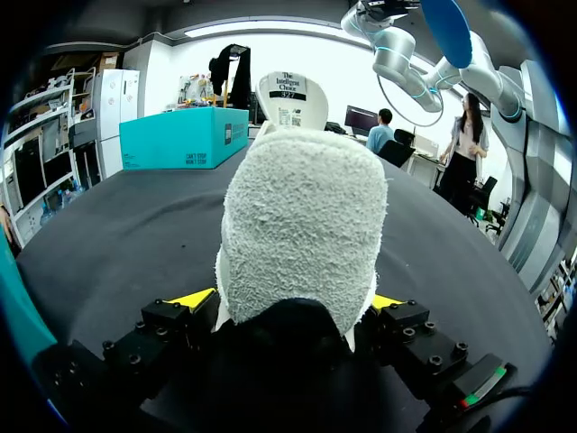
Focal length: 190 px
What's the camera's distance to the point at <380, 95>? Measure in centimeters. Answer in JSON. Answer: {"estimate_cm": 244.0}
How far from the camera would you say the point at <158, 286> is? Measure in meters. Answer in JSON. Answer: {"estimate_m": 0.124}
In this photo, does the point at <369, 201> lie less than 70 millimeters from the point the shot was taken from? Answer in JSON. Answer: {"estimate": true}
